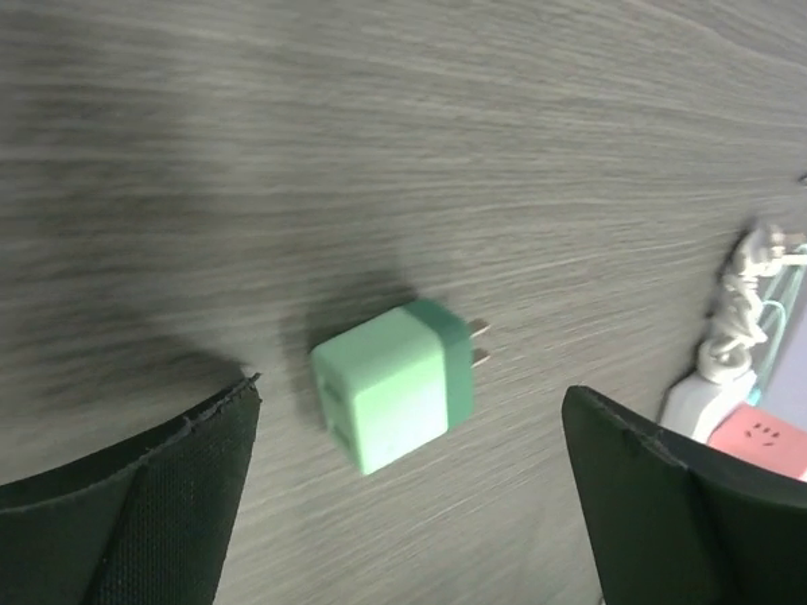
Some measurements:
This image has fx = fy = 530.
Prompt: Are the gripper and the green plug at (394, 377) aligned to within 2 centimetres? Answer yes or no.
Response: Yes.

